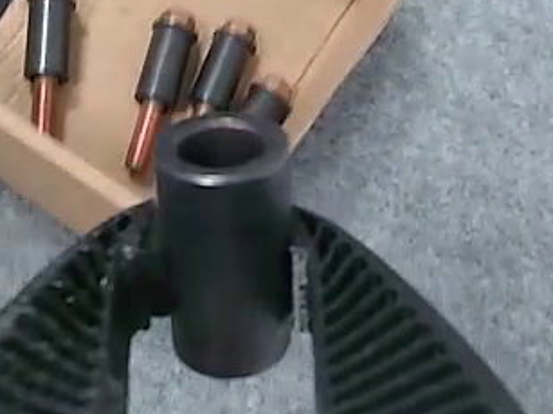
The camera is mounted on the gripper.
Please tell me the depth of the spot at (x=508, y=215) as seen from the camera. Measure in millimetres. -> 398 mm
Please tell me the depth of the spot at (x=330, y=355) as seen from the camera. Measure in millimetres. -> 106 mm
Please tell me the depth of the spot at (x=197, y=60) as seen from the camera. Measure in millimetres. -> 356 mm
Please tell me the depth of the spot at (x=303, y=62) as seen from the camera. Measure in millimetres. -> 371 mm
